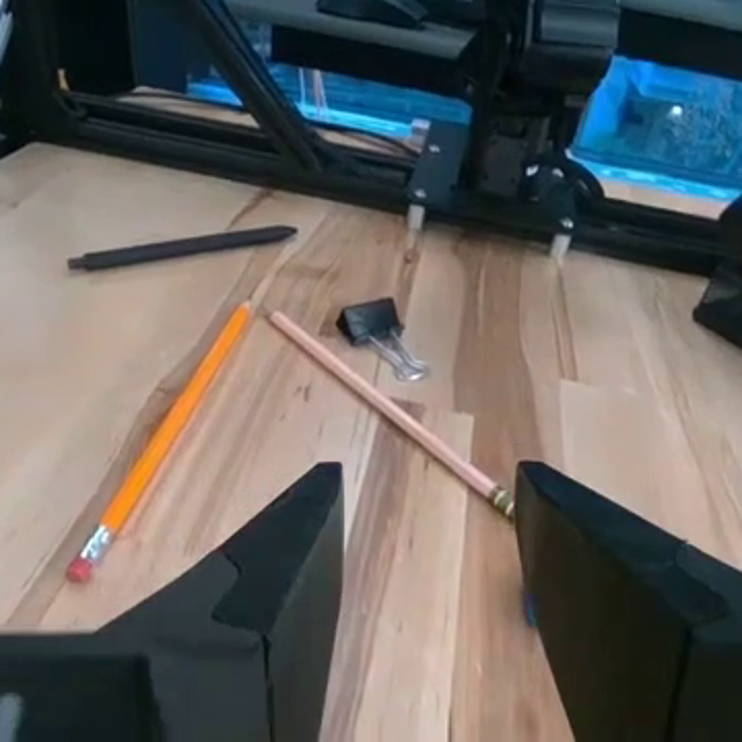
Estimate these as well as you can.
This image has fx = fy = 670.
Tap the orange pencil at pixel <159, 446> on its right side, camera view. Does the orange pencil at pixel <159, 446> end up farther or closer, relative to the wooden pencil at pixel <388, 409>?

farther

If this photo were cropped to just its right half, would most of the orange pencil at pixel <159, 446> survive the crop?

no

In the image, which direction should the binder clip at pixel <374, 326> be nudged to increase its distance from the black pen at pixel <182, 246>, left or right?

right

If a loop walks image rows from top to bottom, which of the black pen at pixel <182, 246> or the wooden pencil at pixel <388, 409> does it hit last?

the wooden pencil

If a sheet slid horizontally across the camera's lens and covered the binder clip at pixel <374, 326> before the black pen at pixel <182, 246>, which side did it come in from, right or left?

right

